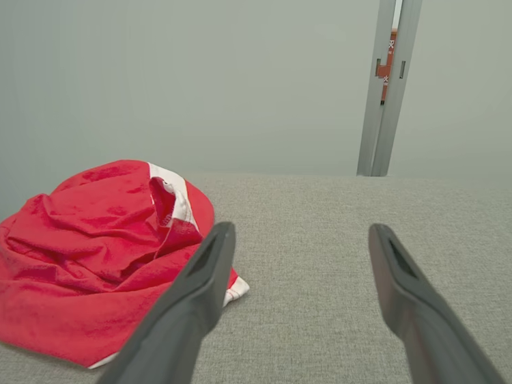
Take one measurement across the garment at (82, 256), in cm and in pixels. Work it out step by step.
Real size ~ 21.1 cm
Edges: (13, 345), (154, 165)
Size in the image = sqrt((154 - 13)**2 + (345 - 165)**2) = 229 px
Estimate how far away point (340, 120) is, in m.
0.741
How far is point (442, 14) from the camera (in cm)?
63.8
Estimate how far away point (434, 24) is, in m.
0.647
